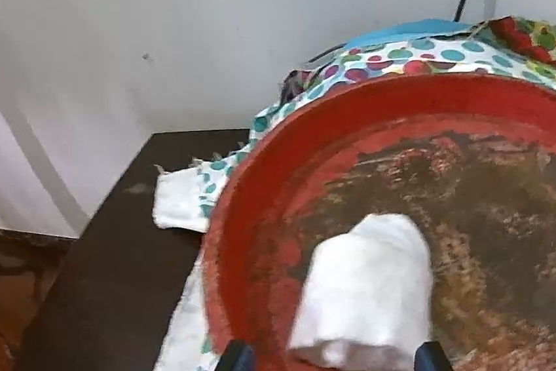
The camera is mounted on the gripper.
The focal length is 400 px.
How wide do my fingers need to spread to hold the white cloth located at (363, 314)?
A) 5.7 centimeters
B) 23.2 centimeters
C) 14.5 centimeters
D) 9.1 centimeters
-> A
